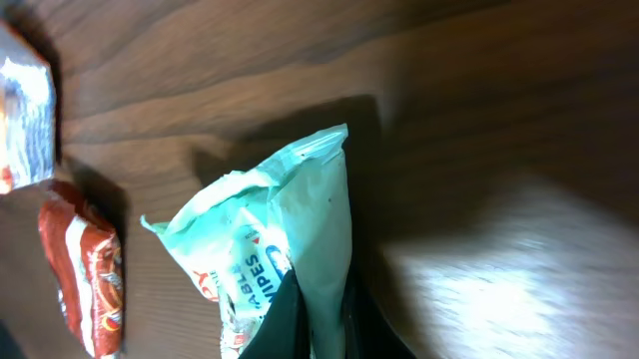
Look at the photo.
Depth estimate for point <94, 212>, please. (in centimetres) 16.7cm
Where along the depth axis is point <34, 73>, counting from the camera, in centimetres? 13.9cm
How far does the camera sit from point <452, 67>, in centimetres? 7.1cm
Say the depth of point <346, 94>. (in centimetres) 8.5cm
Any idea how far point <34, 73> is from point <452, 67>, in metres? 0.168m
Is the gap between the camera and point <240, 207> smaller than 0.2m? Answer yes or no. Yes
